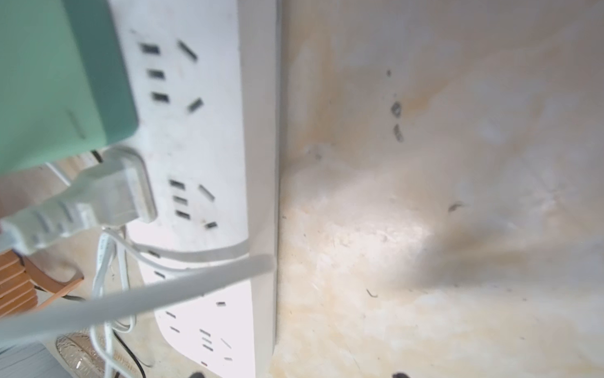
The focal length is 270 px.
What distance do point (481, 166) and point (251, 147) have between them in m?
0.070

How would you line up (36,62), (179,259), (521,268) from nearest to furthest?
1. (36,62)
2. (521,268)
3. (179,259)

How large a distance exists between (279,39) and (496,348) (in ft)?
0.439

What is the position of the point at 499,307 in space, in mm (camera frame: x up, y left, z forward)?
(-41, -72, 97)

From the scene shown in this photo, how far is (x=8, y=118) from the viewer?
65 mm

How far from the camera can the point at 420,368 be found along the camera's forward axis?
0.125m

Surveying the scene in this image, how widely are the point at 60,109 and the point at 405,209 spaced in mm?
107

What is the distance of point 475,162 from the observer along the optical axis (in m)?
0.084

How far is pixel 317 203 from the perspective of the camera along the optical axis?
0.372 feet

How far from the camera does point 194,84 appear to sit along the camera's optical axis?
79mm

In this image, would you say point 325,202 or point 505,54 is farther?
point 325,202

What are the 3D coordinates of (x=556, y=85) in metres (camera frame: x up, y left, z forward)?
(0.023, -0.062, 0.070)

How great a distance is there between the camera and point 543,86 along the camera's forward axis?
0.071 metres

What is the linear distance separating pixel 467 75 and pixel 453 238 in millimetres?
49

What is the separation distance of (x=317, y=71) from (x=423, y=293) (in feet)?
0.290

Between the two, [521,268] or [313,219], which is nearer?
[521,268]

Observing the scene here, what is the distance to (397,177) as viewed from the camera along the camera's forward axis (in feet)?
0.313

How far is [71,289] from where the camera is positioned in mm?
272

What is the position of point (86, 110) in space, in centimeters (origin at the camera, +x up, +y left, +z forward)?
(2.0, 6.1, 7.9)

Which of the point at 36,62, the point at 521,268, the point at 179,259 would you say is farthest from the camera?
the point at 179,259

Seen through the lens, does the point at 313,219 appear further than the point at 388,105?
Yes

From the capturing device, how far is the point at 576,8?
6.5cm

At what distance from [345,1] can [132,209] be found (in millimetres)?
96
